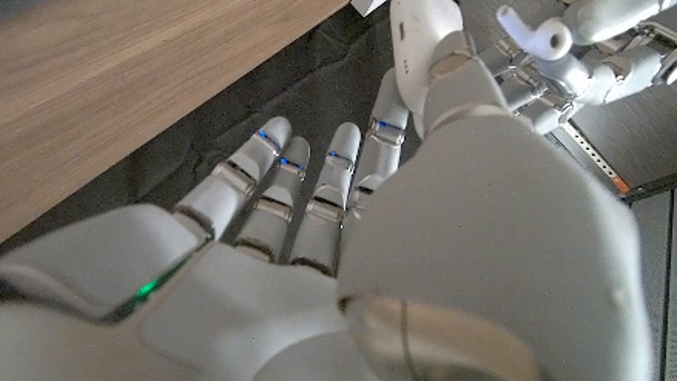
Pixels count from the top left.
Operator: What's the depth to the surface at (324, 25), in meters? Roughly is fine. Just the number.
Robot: 0.74
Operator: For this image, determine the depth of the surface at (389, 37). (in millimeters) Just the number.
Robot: 850
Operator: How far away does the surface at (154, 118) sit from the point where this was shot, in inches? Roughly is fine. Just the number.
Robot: 18
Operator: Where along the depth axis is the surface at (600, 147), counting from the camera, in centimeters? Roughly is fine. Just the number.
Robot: 187
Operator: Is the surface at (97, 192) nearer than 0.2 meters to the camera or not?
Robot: no
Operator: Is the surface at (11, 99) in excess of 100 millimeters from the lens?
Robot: yes
